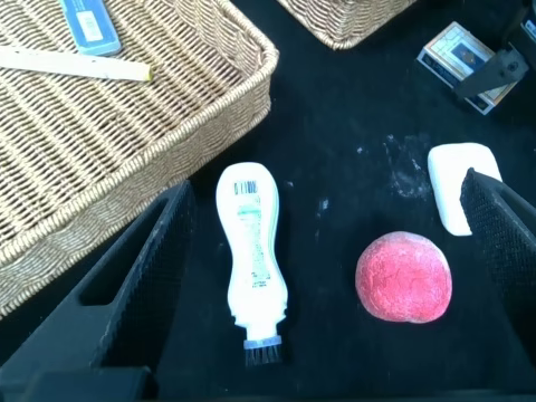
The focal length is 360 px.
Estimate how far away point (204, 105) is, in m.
0.33
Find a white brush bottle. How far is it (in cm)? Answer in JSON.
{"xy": [250, 251], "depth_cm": 26.0}
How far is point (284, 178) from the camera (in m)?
0.32
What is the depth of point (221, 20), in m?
0.31
